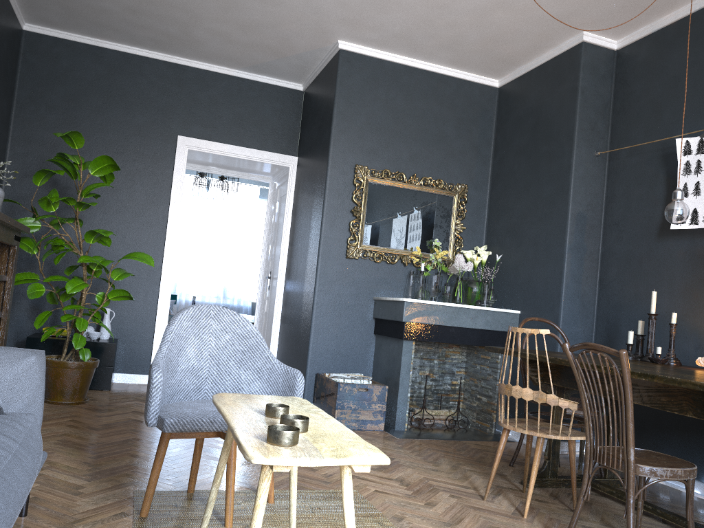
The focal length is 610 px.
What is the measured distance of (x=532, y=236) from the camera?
4.72 m

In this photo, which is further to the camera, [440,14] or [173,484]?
[440,14]

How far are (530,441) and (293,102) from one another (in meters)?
4.12

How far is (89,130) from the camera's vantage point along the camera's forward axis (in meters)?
5.38

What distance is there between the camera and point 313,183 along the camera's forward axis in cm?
528

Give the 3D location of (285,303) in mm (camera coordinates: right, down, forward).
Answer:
(-625, 281, 5744)

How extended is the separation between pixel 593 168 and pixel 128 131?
395 centimetres

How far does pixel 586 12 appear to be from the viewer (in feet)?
13.5

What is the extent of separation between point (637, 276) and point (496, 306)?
1264 millimetres

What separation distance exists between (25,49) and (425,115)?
3.47 metres

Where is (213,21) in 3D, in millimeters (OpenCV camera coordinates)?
(-1094, -1991, 4815)

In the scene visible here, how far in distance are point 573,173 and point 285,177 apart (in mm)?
3092

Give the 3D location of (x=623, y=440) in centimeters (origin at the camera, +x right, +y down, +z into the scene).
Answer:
(99, 60, 221)

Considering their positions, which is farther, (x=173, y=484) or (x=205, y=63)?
(x=205, y=63)

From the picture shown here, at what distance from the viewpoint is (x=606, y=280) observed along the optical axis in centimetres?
433

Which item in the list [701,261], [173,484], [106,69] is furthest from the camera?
[106,69]

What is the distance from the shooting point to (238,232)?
10285 mm

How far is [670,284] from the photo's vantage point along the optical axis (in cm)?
381

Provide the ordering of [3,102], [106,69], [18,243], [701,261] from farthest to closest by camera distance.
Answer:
[106,69], [3,102], [18,243], [701,261]

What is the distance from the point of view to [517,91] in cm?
516

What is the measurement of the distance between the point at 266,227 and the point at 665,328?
428 cm

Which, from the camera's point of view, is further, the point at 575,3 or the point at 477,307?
the point at 477,307

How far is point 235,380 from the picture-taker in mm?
2668
